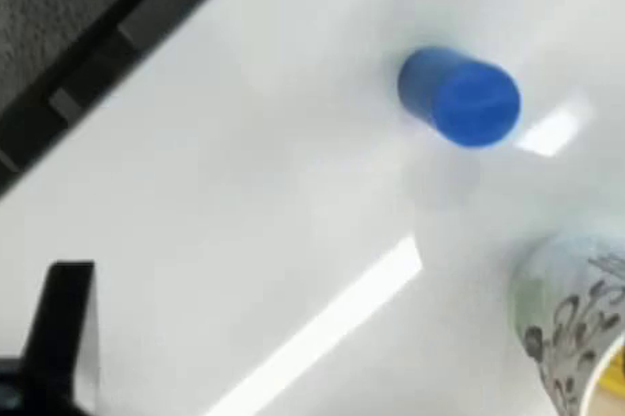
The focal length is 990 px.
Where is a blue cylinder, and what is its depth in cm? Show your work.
Position in the image: (461, 96)
Edge pixels: (442, 137), (473, 58)
Size in pixels = √((473 − 442)² + (137 − 58)²) = 85 px
Physical size ≈ 2.8 cm
Depth = focal length × physical size ÷ size in pixels = 990 × 2.8 ÷ 85 = 32.6 cm
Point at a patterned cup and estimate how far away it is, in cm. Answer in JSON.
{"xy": [578, 323], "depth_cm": 32.3}
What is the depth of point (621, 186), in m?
0.402
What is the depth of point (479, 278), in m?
0.414
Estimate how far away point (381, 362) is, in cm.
42.4
